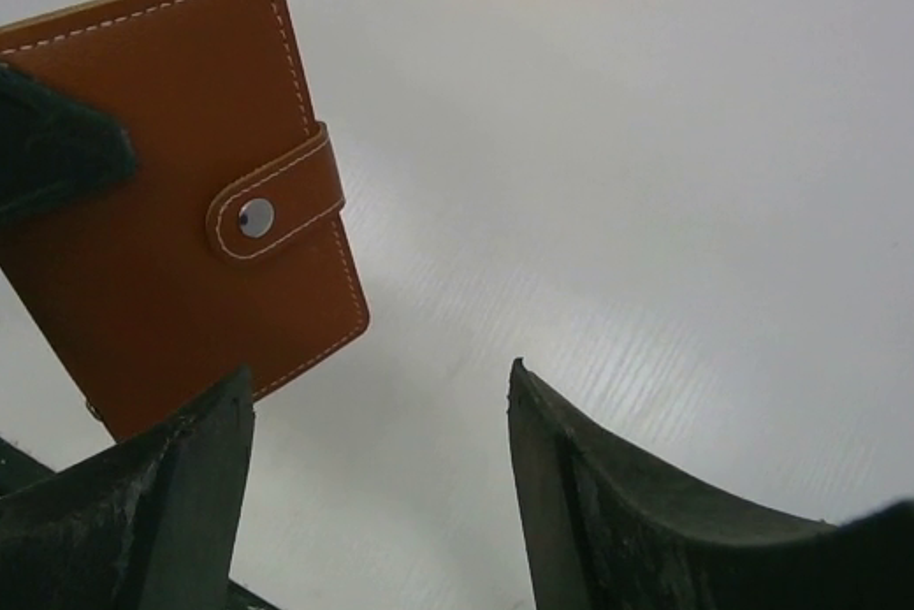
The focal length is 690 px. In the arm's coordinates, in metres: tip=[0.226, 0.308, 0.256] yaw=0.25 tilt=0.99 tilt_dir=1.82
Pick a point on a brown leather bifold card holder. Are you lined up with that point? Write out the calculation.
Brown leather bifold card holder: pixel (210, 264)
Going straight down, the gripper lands at: (398, 386)
Offset right in the image ≈ -0.041 m
Offset up in the image ≈ 0.030 m
Image right, in the arm's axes = (cos(yaw), sin(yaw)) = (cos(0.25), sin(0.25)) = (0.969, 0.247)
Image up, in the arm's axes = (-sin(yaw), cos(yaw)) = (-0.247, 0.969)
Move = offset right · image right + offset up · image up = -0.041 · (0.969, 0.247) + 0.030 · (-0.247, 0.969) = (-0.047, 0.019) m
Target = tip + move = (0.226, 0.308) + (-0.047, 0.019) = (0.179, 0.327) m
Distance to move = √((-0.047)² + 0.019²) = 0.051 m
Lined up (within 0.02 m)? 0.051 ≥ 0.02, so no
